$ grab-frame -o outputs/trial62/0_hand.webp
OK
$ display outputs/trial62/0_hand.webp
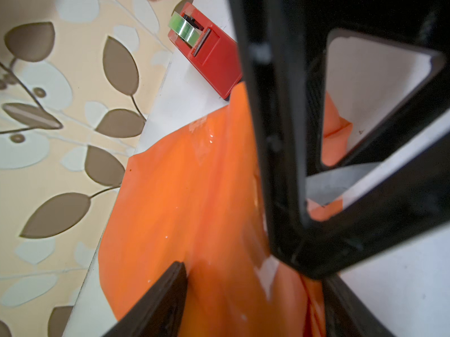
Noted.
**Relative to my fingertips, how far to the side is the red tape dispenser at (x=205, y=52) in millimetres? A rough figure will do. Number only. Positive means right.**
-50

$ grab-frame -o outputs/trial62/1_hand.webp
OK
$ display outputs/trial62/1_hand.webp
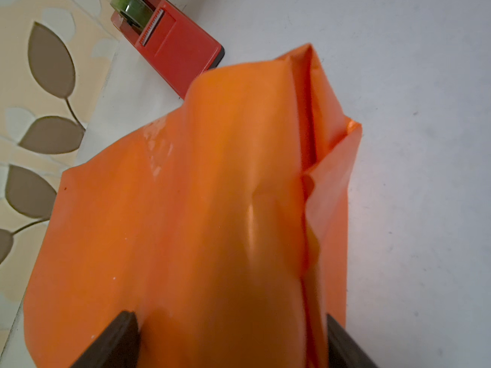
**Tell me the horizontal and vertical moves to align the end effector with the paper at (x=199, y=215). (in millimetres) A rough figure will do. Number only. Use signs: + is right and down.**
-8, -45

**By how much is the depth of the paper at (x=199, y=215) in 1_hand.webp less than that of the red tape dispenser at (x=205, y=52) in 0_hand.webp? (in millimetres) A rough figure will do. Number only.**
134

